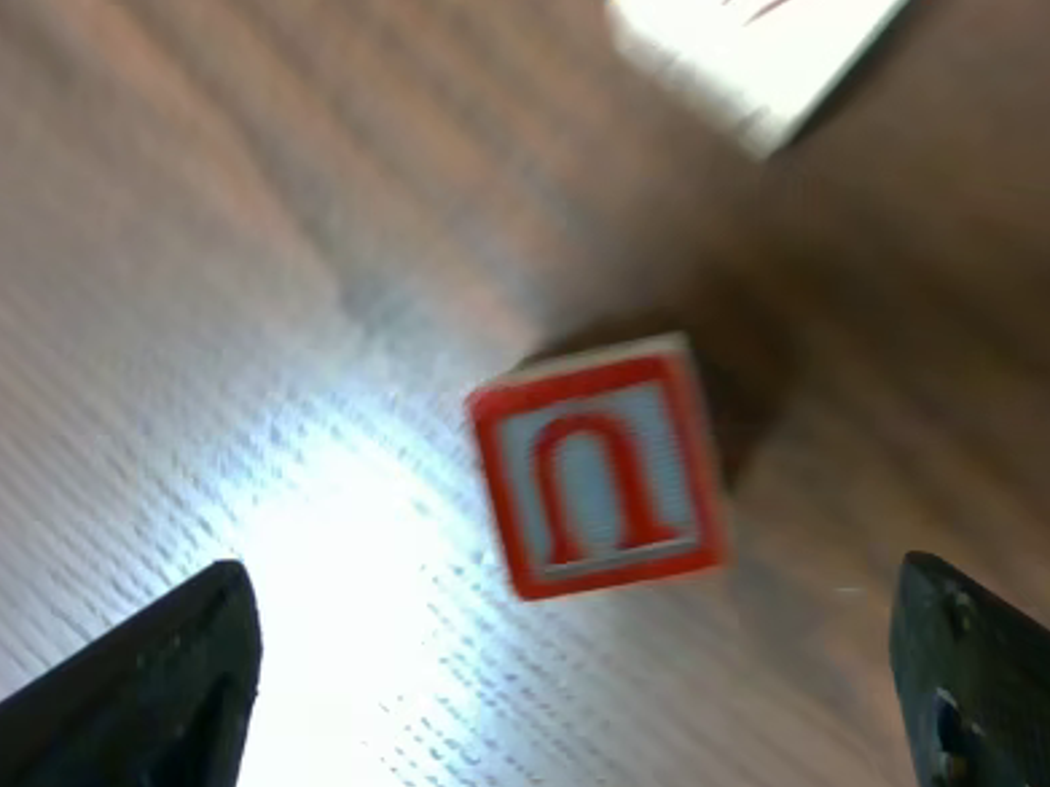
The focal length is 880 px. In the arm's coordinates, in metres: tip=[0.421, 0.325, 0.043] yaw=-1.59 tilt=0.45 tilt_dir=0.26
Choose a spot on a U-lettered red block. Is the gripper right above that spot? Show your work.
U-lettered red block: pixel (594, 423)
Where the gripper would land: (578, 578)
Error right in the picture ≈ 0.003 m
Error up in the picture ≈ 0.021 m
Picture right, in the arm's axes = (cos(yaw), sin(yaw)) = (cos(-1.59), sin(-1.59)) = (-0.019, -1.000)
Picture up, in the arm's axes = (-sin(yaw), cos(yaw)) = (1.000, -0.019)
Move = error right × picture right + error up × picture up = 0.003 × (-0.019, -1.000) + 0.021 × (1.000, -0.019) = (0.021, -0.003) m
Target = tip + move = (0.421, 0.325) + (0.021, -0.003) = (0.442, 0.322) m
Distance to move = √(0.021² + (-0.003)²) = 0.021 m
Lined up (within 0.02 m)? 0.021 ≥ 0.02, so no
